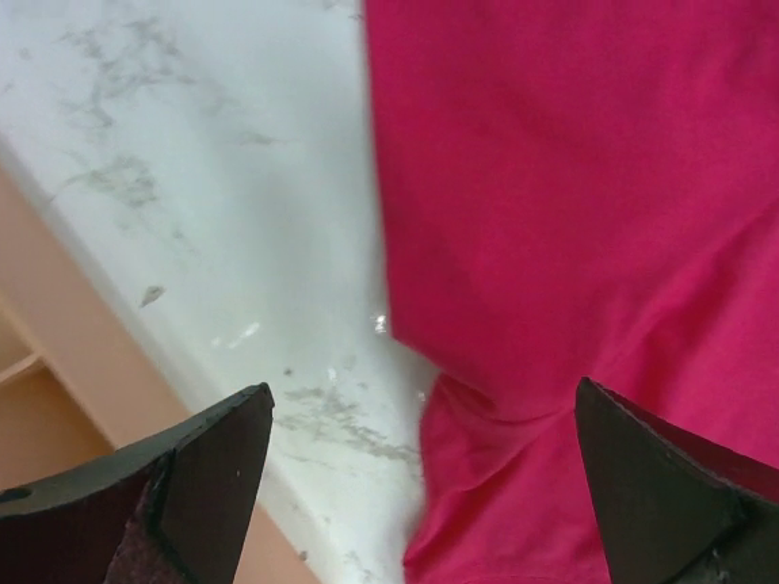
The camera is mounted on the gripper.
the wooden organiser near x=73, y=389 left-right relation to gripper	left
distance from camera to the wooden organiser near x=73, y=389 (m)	0.176
